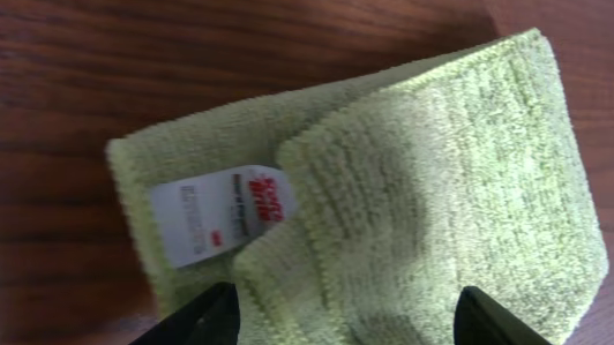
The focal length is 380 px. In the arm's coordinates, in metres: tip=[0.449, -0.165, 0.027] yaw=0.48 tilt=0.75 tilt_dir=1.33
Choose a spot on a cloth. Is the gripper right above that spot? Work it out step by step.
Cloth: at (425, 148)
Spot straight below the gripper: (333, 299)
Error right in the picture ≈ 0.028 m
Error up in the picture ≈ 0.042 m
Picture right, in the arm's axes = (cos(yaw), sin(yaw)) = (cos(0.48), sin(0.48)) = (0.887, 0.462)
Picture up, in the arm's axes = (-sin(yaw), cos(yaw)) = (-0.462, 0.887)
Move = error right * picture right + error up * picture up = 0.028 * (0.887, 0.462) + 0.042 * (-0.462, 0.887) = (0.005, 0.050) m
New position = tip + move = (0.449, -0.165) + (0.005, 0.050) = (0.454, -0.115) m
Distance to move = sqrt(0.005^2 + 0.050^2) = 0.050 m
Lined up (within 0.02 m)? 0.050 >= 0.02, so no
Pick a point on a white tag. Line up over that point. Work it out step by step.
White tag: at (219, 208)
Spot straight below the gripper: (333, 299)
Error right in the picture ≈ -0.028 m
Error up in the picture ≈ 0.024 m
Picture right, in the arm's axes = (cos(yaw), sin(yaw)) = (cos(0.48), sin(0.48)) = (0.887, 0.462)
Picture up, in the arm's axes = (-sin(yaw), cos(yaw)) = (-0.462, 0.887)
Move = error right * picture right + error up * picture up = -0.028 * (0.887, 0.462) + 0.024 * (-0.462, 0.887) = (-0.036, 0.008) m
New position = tip + move = (0.449, -0.165) + (-0.036, 0.008) = (0.413, -0.157) m
Distance to move = sqrt((-0.036)^2 + 0.008^2) = 0.037 m
Lined up already (within 0.02 m)? 0.037 >= 0.02, so no
